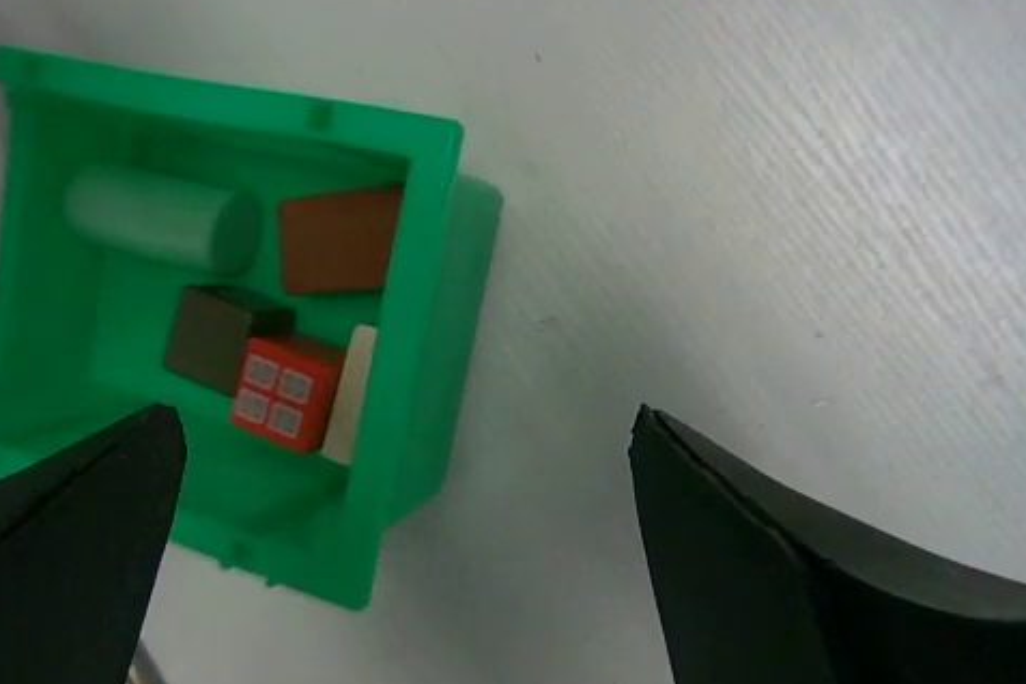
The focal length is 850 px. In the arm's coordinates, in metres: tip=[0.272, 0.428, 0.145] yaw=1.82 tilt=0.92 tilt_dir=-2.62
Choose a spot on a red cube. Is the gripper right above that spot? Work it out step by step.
Red cube: at (291, 373)
Where the gripper would land: (552, 381)
Gap right in the image ≈ -0.075 m
Gap up in the image ≈ 0.002 m
Image right, in the arm's axes = (cos(yaw), sin(yaw)) = (cos(1.82), sin(1.82)) = (-0.247, 0.969)
Image up, in the arm's axes = (-sin(yaw), cos(yaw)) = (-0.969, -0.247)
Move = gap right × image right + gap up × image up = -0.075 × (-0.247, 0.969) + 0.002 × (-0.969, -0.247) = (0.017, -0.073) m
Target = tip + move = (0.272, 0.428) + (0.017, -0.073) = (0.289, 0.355) m
Distance to move = √(0.017² + (-0.073)²) = 0.075 m
Lined up (within 0.02 m)? 0.075 ≥ 0.02, so no
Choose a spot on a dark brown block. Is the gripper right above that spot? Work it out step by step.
Dark brown block: at (334, 235)
Where the gripper would land: (552, 381)
Gap right in the image ≈ -0.061 m
Gap up in the image ≈ 0.044 m
Image right, in the arm's axes = (cos(yaw), sin(yaw)) = (cos(1.82), sin(1.82)) = (-0.247, 0.969)
Image up, in the arm's axes = (-sin(yaw), cos(yaw)) = (-0.969, -0.247)
Move = gap right × image right + gap up × image up = -0.061 × (-0.247, 0.969) + 0.044 × (-0.969, -0.247) = (-0.028, -0.070) m
Target = tip + move = (0.272, 0.428) + (-0.028, -0.070) = (0.244, 0.358) m
Distance to move = √((-0.028)² + (-0.070)²) = 0.075 m
Lined up (within 0.02 m)? 0.075 ≥ 0.02, so no
